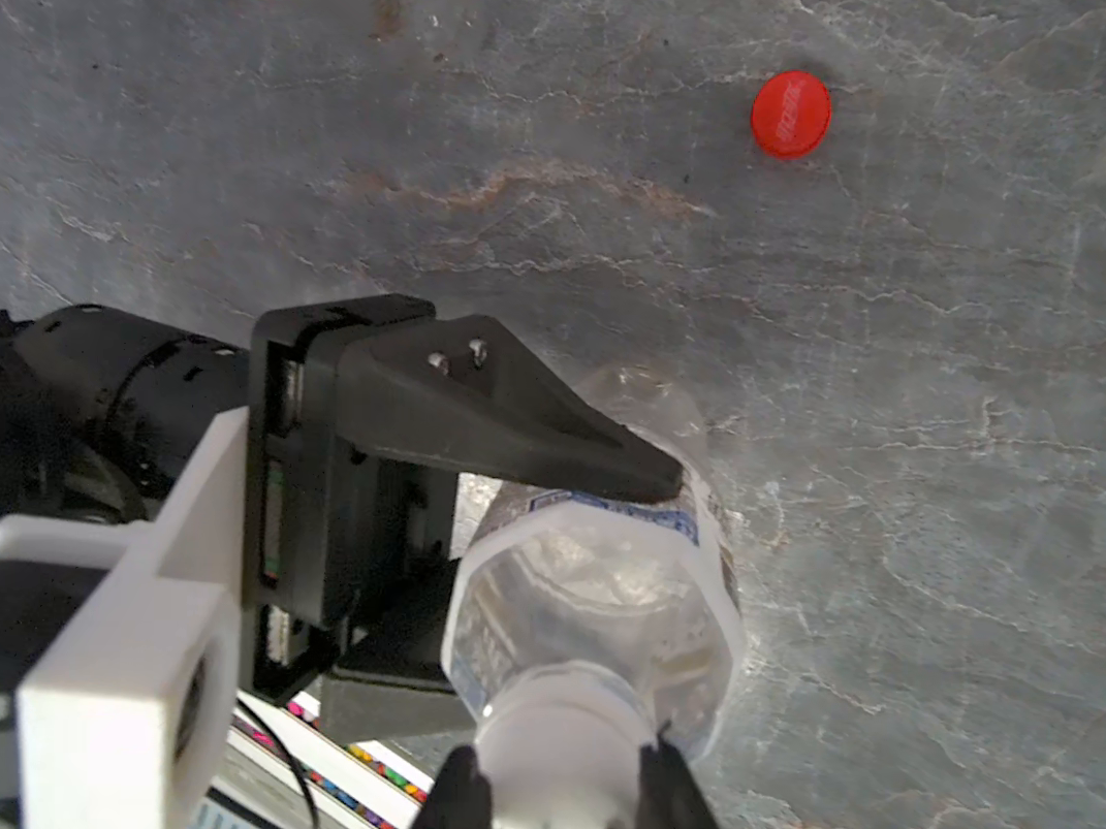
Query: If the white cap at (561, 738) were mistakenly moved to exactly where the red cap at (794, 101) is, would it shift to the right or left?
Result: right
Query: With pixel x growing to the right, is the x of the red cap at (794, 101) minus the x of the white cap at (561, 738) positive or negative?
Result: positive
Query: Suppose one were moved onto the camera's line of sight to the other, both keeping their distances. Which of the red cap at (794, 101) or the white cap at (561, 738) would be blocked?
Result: the red cap
